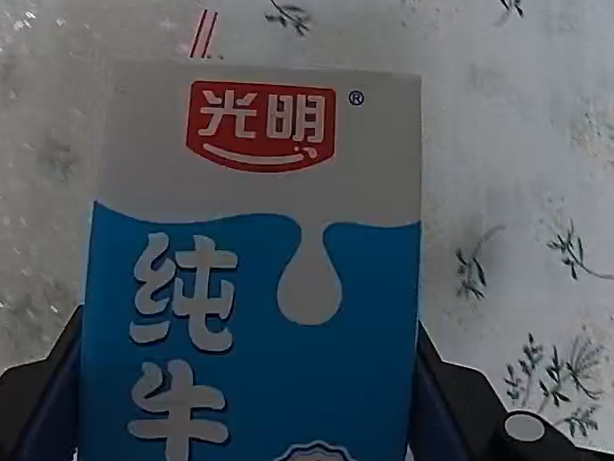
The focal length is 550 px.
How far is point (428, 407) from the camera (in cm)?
8.8
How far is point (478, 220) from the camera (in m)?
0.183
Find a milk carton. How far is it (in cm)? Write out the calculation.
Location: (253, 262)
Opposite edges: (84, 316), (415, 338)
Apparent size = √((415 - 84)² + (338 - 316)²) = 332 px
Physical size ≈ 6.1 cm
Depth = focal length · physical size / apparent size = 550 · 6.1 / 332 = 10.1 cm
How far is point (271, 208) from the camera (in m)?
0.101
